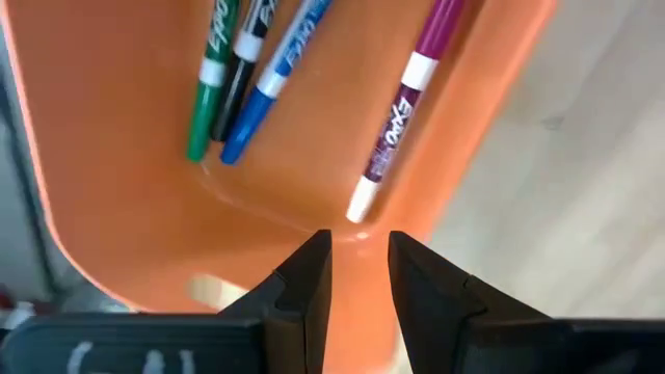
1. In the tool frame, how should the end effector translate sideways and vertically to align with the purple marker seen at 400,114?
0.019 m to the right and 0.036 m up
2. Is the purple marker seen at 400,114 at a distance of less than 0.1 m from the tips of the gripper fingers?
yes
